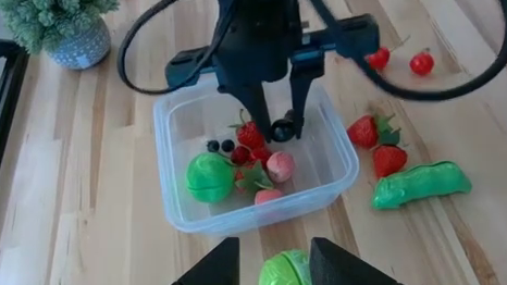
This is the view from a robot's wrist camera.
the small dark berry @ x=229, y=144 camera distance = 0.387m
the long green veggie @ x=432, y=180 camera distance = 0.323m
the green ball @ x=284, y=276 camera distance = 0.291m
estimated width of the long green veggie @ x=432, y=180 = 0.030m
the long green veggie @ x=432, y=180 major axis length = 0.085m
